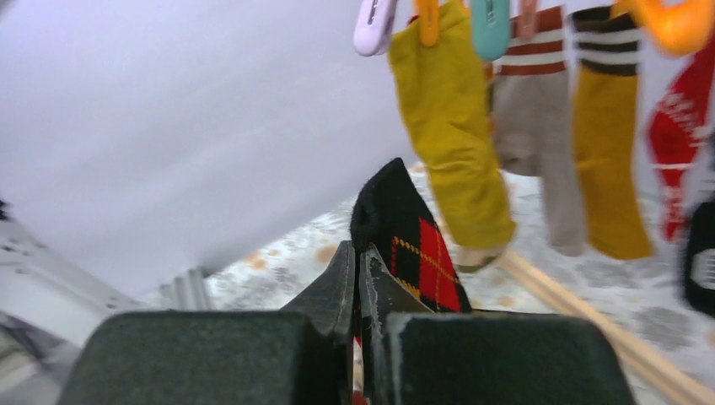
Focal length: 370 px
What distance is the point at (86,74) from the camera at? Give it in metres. About 0.545 metres
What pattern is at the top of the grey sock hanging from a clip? Brown and white stripes
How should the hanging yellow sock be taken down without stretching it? Open its clips before pulling it away
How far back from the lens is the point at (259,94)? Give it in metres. About 0.671 metres
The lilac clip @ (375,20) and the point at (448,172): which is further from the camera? The point at (448,172)
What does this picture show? A dark gripper holds a dark sock with a red patch, near several other socks hanging from colourful clips.
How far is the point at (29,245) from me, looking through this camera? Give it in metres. About 0.345 metres
